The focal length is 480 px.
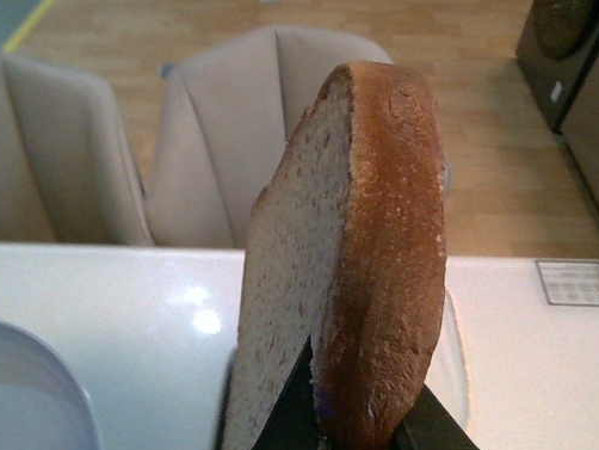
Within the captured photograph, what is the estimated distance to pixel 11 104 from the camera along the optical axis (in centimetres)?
73.7

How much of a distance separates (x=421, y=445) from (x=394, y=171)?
42mm

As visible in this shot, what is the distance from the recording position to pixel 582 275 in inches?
24.98

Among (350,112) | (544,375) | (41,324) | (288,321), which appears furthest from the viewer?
(41,324)

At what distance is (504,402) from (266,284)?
1.606ft

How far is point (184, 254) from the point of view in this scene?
2.220ft

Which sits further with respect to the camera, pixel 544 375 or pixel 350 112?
pixel 544 375

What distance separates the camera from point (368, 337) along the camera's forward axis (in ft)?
0.227

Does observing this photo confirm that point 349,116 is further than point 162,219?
No

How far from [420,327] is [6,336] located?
0.255 m

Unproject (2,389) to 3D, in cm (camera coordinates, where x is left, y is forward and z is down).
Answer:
(16.3, 26.1, 9.1)

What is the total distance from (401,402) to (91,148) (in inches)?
28.56

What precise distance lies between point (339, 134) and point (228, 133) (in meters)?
0.686

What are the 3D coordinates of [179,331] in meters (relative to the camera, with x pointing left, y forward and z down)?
(0.151, 0.600, 0.134)

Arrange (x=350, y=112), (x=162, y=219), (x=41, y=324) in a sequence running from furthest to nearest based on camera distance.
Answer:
(x=162, y=219) → (x=41, y=324) → (x=350, y=112)

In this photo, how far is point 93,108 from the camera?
2.254 feet

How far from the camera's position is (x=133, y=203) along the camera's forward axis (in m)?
0.690

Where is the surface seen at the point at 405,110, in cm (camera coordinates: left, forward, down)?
(-1.9, 8.7, -2.1)

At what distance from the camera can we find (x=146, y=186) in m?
0.802

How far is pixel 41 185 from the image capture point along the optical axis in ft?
2.644

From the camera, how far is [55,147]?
2.430 feet

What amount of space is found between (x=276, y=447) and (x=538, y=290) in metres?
0.649

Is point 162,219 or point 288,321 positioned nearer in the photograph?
point 288,321
